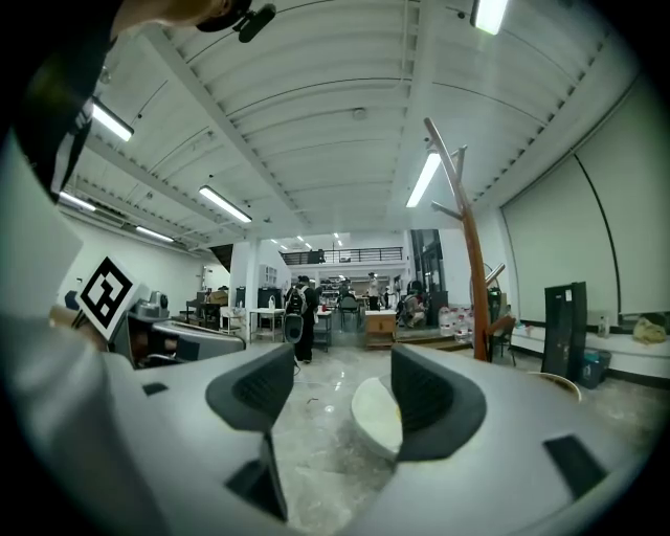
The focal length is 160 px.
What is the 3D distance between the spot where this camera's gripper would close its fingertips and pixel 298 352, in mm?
2724

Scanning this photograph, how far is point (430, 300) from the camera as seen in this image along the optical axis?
354.4 cm

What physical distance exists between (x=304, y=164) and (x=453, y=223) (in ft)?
12.170

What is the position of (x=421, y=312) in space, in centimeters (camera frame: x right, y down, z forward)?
(195.2, 115.2, 345.4)

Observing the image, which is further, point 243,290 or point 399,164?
point 243,290

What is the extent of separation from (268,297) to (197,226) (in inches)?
111.17

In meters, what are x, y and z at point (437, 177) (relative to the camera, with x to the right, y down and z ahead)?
(1.594, -1.428, 2.161)

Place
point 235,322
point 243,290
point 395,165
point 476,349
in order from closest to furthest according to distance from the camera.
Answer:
point 476,349, point 395,165, point 235,322, point 243,290

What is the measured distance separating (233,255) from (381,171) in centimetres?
437.6

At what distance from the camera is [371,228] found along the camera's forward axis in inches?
148.94

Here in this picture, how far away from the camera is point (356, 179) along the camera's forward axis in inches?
93.60

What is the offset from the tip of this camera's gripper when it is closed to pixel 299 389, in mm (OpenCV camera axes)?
(-466, 1440, 1452)

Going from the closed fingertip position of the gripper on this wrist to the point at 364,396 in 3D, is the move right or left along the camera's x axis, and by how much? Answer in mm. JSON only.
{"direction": "right", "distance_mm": 192}

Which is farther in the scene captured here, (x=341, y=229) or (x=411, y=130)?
(x=341, y=229)

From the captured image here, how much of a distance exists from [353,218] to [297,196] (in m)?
1.483

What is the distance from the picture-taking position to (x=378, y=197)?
286.4 centimetres

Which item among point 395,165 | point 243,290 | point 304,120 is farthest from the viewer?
point 243,290

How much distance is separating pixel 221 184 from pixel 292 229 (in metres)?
1.985

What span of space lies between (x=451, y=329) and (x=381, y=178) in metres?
3.180

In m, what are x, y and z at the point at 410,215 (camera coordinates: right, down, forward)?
(1.687, -1.172, 3.479)

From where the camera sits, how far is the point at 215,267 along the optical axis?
4840 millimetres

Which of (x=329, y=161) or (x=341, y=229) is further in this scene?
(x=341, y=229)

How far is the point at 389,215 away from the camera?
3494mm

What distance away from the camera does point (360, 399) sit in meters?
0.926

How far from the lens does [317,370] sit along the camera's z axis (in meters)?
2.108

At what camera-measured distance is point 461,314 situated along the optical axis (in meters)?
2.684

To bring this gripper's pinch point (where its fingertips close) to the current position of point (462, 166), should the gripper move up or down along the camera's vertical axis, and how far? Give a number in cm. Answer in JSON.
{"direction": "up", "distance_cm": 31.3}
